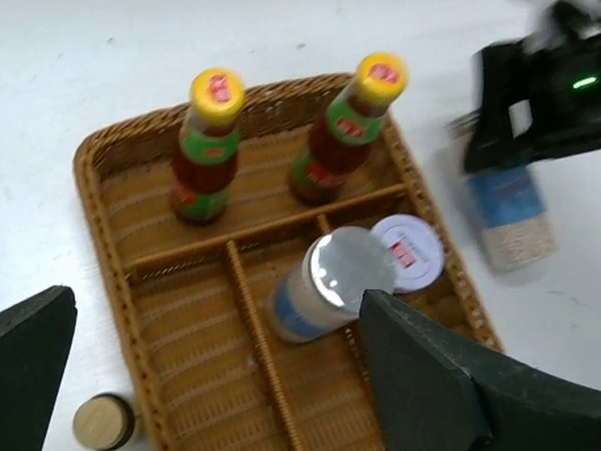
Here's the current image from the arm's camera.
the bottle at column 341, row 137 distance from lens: 38.2 centimetres
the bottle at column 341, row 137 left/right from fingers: 8.4 centimetres to the right
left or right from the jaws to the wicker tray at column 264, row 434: right
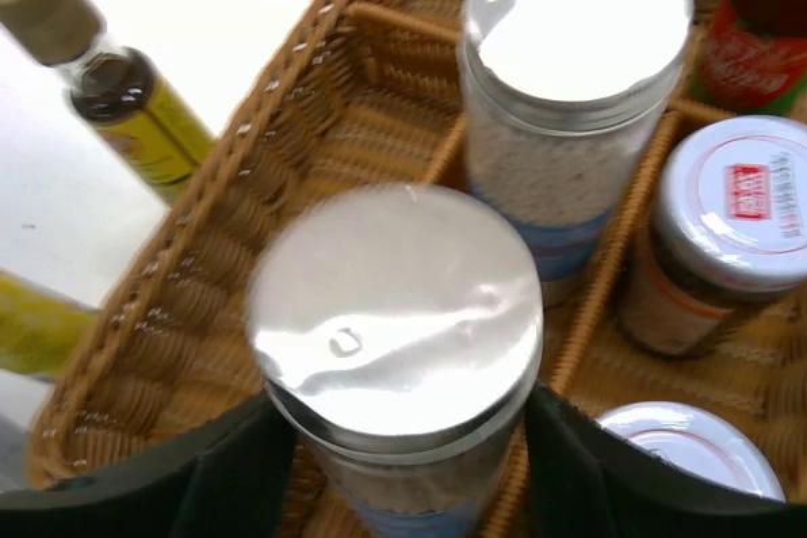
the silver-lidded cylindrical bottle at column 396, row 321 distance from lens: 9.6 centimetres
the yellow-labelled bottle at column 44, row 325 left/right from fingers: 16.0 centimetres to the left
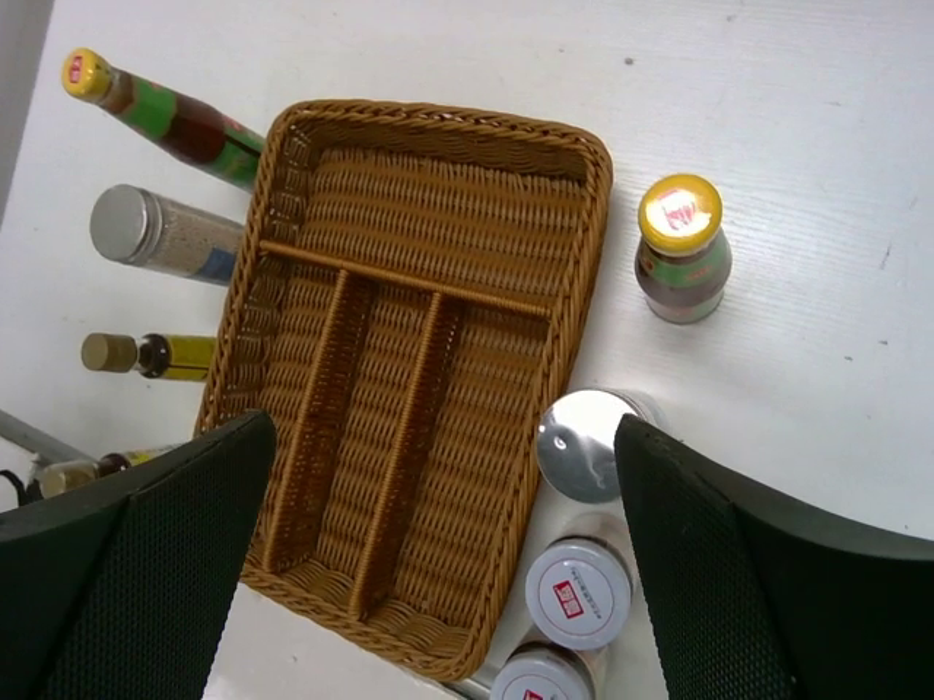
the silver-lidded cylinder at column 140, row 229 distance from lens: 40.7 centimetres
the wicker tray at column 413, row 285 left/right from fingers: 3.5 centimetres to the left
